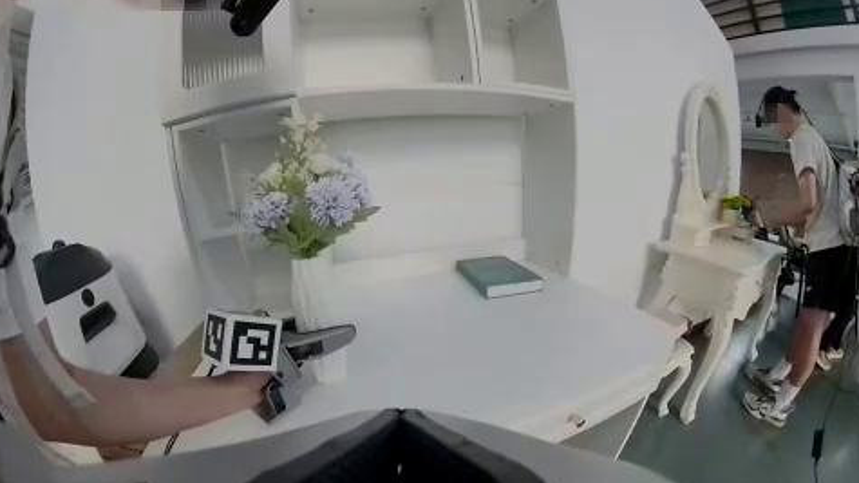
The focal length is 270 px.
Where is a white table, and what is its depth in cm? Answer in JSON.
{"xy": [550, 333], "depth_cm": 51.9}
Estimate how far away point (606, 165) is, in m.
0.88
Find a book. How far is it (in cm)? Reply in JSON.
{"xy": [500, 274], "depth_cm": 74.4}
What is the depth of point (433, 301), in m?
0.70
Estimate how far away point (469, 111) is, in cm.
72.8
